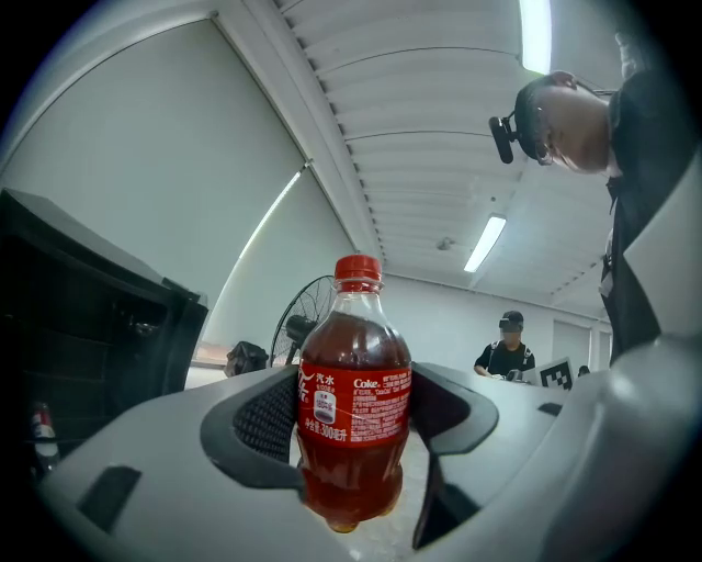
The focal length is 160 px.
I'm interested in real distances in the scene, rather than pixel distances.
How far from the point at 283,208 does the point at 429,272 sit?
3.19 meters

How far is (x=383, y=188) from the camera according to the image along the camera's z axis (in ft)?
6.68

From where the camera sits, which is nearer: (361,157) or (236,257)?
(236,257)

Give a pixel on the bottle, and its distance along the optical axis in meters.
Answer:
[354,384], 0.072 meters

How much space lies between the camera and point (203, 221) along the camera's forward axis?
88.6 cm

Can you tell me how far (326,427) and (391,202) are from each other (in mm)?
2534

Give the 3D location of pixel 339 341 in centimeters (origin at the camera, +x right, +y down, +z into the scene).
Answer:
(-0.6, 3.2, 8.4)

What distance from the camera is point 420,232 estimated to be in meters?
2.54

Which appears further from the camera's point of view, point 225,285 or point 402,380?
point 225,285

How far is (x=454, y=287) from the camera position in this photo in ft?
11.06

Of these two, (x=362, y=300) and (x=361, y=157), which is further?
(x=361, y=157)

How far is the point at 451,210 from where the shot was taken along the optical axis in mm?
1911

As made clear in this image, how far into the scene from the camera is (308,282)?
2.05 meters

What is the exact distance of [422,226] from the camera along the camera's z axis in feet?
7.92

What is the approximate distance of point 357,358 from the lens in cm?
7.8

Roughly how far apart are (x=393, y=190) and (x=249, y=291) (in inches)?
81.25

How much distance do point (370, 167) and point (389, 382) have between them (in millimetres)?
2270

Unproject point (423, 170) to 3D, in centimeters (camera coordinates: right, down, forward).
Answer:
(83.0, -124.7, 158.7)
